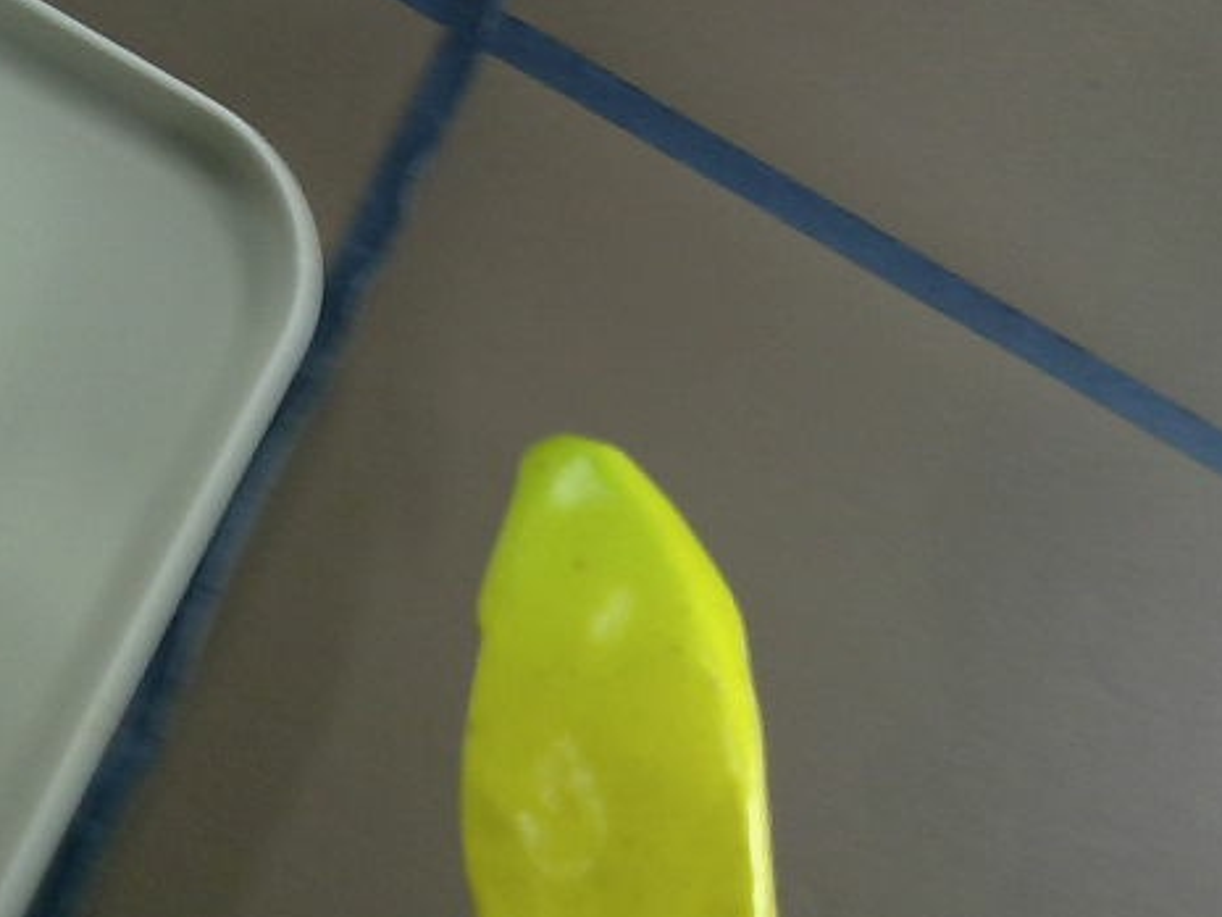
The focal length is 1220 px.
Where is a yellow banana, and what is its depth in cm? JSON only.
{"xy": [613, 810], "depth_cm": 13.9}
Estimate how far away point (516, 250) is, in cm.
26.3
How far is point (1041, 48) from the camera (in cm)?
29.7
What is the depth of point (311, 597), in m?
0.249
